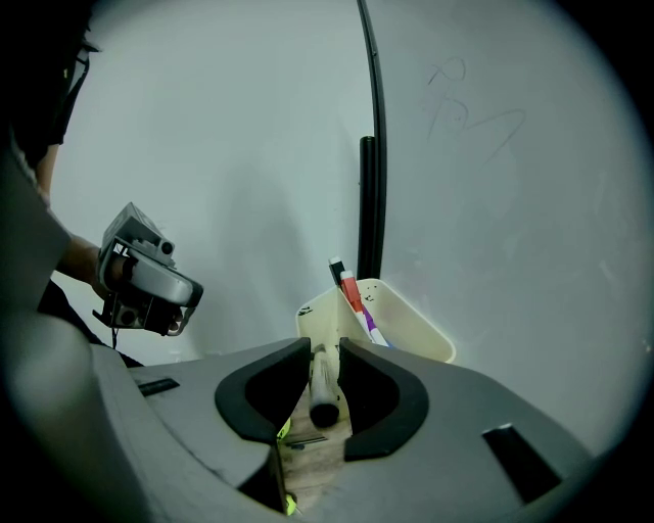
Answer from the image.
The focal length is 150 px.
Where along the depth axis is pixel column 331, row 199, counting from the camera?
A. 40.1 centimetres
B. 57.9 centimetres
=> B. 57.9 centimetres
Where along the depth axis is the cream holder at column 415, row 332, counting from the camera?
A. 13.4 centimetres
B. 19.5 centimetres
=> A. 13.4 centimetres
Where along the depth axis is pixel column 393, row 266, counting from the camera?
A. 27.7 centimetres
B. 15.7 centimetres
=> B. 15.7 centimetres
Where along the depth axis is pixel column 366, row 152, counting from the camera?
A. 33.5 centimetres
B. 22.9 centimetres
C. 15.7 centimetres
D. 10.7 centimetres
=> C. 15.7 centimetres
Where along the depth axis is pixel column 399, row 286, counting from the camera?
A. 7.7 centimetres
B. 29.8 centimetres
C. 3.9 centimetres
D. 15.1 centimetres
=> D. 15.1 centimetres
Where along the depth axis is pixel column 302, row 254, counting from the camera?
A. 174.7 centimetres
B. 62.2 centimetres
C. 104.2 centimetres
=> B. 62.2 centimetres
